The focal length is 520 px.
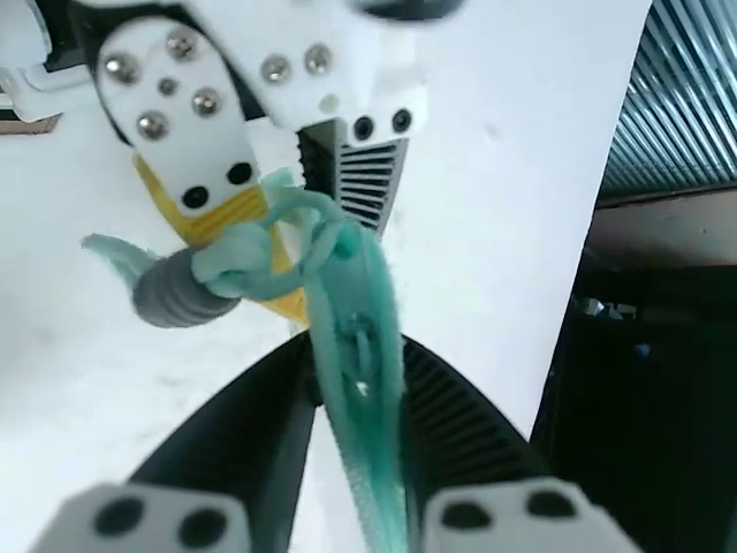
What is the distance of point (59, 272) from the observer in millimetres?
278

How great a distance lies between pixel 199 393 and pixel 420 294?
20.6 centimetres

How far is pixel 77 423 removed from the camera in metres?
0.29

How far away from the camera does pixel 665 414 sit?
86.8 centimetres

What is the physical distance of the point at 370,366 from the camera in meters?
0.11

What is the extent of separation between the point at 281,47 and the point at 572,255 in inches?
22.71

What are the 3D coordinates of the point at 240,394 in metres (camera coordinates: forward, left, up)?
(0.109, 0.029, -0.025)

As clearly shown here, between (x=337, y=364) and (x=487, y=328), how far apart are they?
43.6cm

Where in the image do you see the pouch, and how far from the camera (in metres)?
(366, 333), 0.109 metres

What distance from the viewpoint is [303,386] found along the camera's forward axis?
0.384 feet

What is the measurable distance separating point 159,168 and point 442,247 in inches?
14.97

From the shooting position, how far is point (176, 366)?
0.32 m

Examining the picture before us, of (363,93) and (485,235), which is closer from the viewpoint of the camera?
(363,93)

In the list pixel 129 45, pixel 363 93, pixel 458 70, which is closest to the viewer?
pixel 129 45

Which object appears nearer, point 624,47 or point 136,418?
point 136,418

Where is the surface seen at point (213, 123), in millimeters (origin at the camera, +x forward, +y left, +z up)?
(108, 35, 32)

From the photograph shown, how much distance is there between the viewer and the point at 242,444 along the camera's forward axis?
0.10 m

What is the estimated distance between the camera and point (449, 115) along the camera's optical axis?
466 mm
